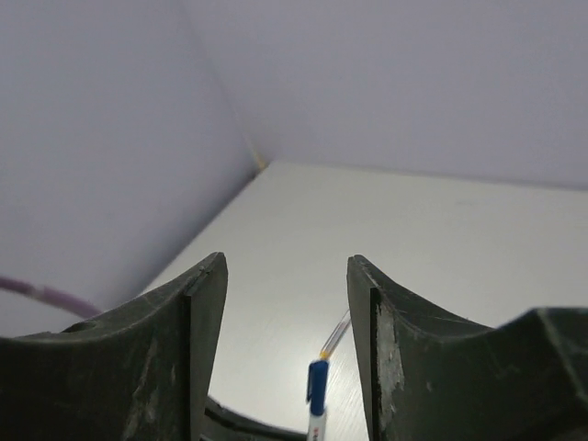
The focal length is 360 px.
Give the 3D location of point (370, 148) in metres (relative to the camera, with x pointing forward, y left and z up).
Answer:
(0.753, -0.145, 0.145)

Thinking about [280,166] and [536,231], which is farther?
[280,166]

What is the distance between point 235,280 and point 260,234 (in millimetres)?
118

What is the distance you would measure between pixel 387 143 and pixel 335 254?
256 millimetres

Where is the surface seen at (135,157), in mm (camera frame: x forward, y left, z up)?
(716, 329, 120)

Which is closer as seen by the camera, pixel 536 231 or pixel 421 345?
pixel 421 345

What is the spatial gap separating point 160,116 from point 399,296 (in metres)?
0.758

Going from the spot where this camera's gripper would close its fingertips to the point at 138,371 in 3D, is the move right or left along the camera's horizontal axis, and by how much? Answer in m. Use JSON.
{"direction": "left", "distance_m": 0.028}

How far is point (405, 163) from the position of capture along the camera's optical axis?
73.3cm

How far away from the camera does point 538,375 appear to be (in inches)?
1.42

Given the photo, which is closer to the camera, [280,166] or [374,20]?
[374,20]

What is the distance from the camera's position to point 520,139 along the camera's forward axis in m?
0.574

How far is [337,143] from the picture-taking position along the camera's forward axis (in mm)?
795

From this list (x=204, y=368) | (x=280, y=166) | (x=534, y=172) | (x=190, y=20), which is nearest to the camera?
(x=204, y=368)

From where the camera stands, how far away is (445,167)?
689mm

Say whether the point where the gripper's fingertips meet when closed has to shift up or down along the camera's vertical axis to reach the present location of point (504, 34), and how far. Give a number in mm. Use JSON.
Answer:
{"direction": "up", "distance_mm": 267}

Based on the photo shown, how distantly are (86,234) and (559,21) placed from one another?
80.2 cm

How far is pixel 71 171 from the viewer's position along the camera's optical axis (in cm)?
62.6

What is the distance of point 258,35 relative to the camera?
2.308ft

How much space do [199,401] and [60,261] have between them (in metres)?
0.656

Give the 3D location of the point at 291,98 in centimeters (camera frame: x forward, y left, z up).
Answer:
(77.5, 2.0, 25.6)

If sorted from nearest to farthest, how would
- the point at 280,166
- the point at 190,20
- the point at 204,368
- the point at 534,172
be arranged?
the point at 204,368 < the point at 534,172 < the point at 190,20 < the point at 280,166

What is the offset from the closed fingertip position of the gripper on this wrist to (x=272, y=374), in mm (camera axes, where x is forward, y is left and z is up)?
(347, 36, -199)

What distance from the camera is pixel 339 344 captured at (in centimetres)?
49.9

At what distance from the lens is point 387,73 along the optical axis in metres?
0.619

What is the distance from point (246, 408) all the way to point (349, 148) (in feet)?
1.776

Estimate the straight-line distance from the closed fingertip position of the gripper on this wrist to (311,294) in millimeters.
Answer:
445
